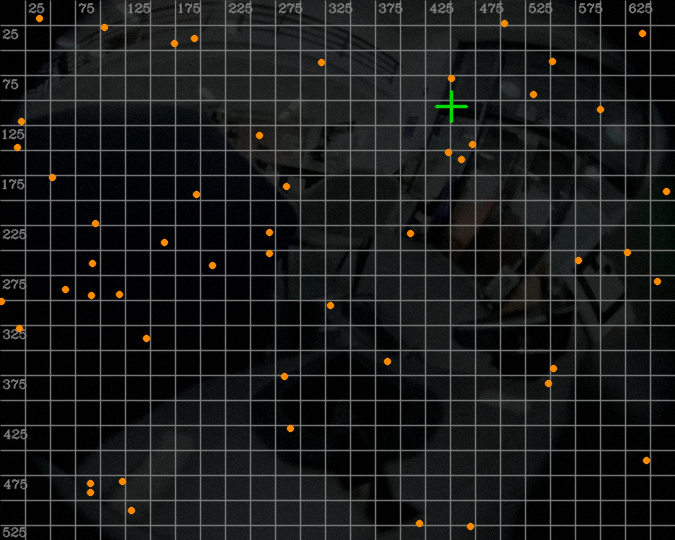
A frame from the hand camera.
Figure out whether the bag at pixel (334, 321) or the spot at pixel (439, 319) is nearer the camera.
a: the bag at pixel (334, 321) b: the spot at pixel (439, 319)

a

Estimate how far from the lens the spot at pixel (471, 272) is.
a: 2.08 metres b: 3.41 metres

a

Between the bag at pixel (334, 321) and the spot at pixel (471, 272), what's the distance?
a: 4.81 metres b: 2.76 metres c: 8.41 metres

b

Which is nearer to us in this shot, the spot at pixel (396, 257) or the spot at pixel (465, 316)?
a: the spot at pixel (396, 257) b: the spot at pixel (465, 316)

b

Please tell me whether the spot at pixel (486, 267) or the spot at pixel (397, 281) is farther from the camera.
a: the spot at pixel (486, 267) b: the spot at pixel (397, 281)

a

